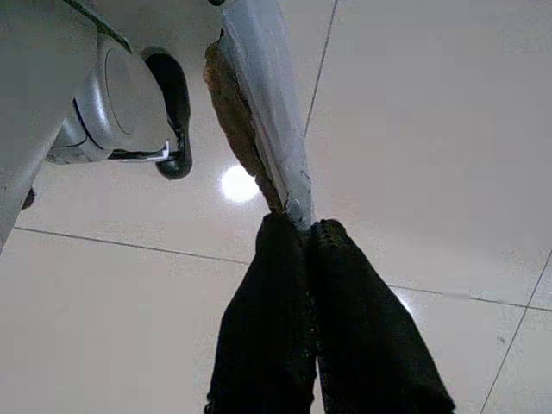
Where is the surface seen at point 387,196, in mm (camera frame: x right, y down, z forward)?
(203, -12, 625)

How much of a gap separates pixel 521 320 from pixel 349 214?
449 mm

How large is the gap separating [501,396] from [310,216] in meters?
0.943

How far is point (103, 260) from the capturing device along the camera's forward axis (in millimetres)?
611

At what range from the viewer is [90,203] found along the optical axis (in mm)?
576

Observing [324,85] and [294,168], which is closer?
[294,168]

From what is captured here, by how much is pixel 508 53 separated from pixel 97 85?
62.9 centimetres

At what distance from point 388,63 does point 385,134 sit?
11.3 centimetres

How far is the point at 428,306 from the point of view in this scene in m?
0.687

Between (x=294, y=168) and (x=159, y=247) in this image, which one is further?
(x=159, y=247)

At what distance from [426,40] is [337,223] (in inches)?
22.76

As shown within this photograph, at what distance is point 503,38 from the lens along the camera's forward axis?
0.562 m

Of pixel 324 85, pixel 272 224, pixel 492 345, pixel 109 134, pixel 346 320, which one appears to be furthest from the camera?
pixel 492 345

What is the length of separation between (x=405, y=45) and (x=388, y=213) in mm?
283

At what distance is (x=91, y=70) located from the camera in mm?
221

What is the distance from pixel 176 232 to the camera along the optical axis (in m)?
0.613

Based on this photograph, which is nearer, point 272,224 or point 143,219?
point 272,224

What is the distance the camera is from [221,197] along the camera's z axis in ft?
1.961

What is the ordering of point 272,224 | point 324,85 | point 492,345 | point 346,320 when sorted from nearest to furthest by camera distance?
1. point 346,320
2. point 272,224
3. point 324,85
4. point 492,345

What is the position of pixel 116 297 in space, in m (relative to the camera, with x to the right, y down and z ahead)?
(-0.286, 0.172, 0.632)

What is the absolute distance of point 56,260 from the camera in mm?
600

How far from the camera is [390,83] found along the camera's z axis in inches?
22.52

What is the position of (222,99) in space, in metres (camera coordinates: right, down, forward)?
(-0.015, -0.031, 0.103)
